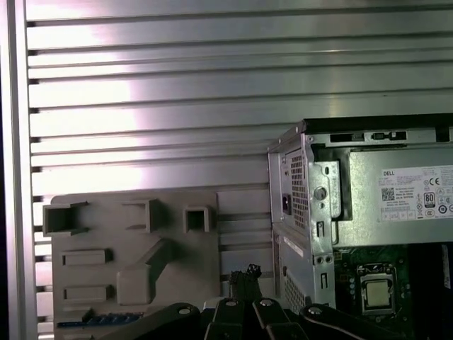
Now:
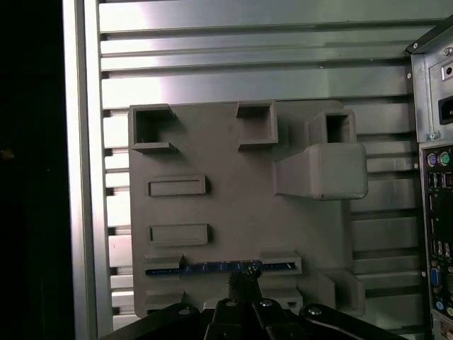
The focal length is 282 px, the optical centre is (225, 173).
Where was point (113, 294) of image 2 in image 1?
[39, 337]
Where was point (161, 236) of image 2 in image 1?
[73, 296]
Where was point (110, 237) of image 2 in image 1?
[37, 294]
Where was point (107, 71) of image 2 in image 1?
[37, 166]
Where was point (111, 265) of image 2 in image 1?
[38, 315]
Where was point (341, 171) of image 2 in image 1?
[132, 289]
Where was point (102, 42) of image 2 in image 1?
[32, 144]
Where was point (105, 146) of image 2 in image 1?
[35, 224]
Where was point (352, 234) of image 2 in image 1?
[223, 291]
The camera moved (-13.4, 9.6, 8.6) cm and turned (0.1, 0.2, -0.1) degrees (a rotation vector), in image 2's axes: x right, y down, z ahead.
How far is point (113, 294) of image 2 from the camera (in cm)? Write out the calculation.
In image 1: (39, 337)
Lens distortion: small
Without the rotation = (39, 337) rotated by (-0.1, -0.2, 0.1) degrees = (37, 338)
Parallax in x = 37 - 113 = -76 px
Pixels from centre = 37 - 225 = -188 px
Depth = (focal length · move right - pixels from centre · move ahead) / parallax = (282 · (-13.4) - (-188) · 8.6) / (-76) = (-3778.8 - (-1616.8)) / (-76) = -2162 / (-76) = 28.4 cm
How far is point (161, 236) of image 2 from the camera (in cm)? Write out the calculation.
In image 1: (73, 296)
Lens distortion: small
Without the rotation = (73, 296) rotated by (-0.1, -0.2, 0.1) degrees = (71, 297)
Parallax in x = 71 - 161 = -90 px
Pixels from centre = 71 - 225 = -154 px
Depth = (focal length · move right - pixels from centre · move ahead) / parallax = (282 · (-13.4) - (-154) · 8.6) / (-90) = (-3778.8 - (-1324.4)) / (-90) = -2454.4 / (-90) = 27.3 cm
